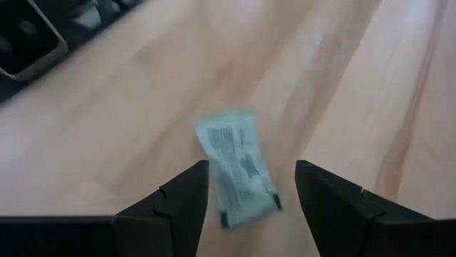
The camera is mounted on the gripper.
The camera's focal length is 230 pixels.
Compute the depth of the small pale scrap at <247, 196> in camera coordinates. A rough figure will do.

I'd say 11 cm.

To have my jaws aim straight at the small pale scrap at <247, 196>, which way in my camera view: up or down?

Move the hand down.

